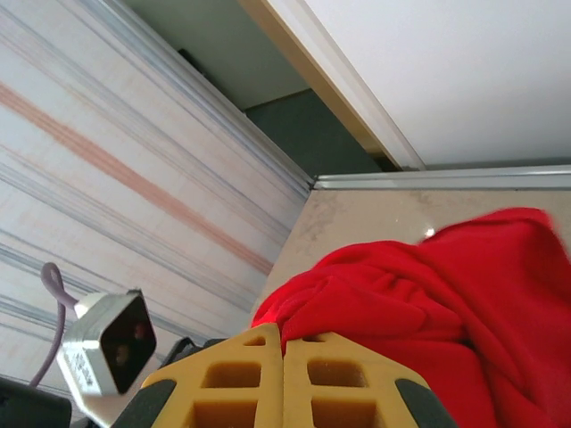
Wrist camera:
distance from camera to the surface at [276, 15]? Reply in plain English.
The camera depth at the surface at [276, 15] is 59.7 cm.
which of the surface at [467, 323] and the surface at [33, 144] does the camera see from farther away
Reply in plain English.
Of the surface at [467, 323] and the surface at [33, 144], the one farther from the camera is the surface at [33, 144].
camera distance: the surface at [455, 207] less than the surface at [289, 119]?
Yep.
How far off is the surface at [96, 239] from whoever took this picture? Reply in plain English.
Along the camera's viewing axis, the surface at [96, 239] is 67.6 cm out.
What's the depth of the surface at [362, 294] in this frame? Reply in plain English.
The distance from the camera to the surface at [362, 294] is 9.2 cm.
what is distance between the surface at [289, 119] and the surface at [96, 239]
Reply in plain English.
The Euclidean distance from the surface at [289, 119] to the surface at [96, 239] measures 261.5 cm.
